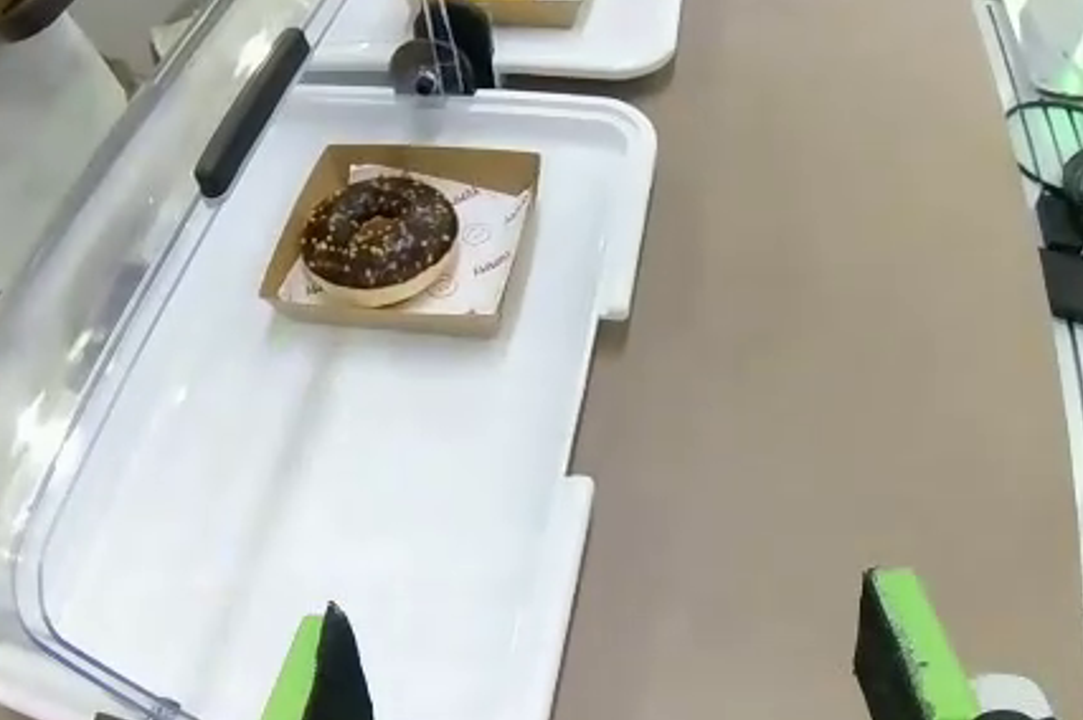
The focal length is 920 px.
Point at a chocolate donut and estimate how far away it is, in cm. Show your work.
Position in the image: (381, 229)
Opposite edges: (303, 231), (457, 231)
Size in the image = 457 - 303 = 154 px
True size ≈ 9.6 cm
Distance = focal length × true size / size in the image = 920 × 9.6 / 154 = 57.4 cm
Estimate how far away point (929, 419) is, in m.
0.48
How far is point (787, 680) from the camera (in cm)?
39.4
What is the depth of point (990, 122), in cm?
63.6
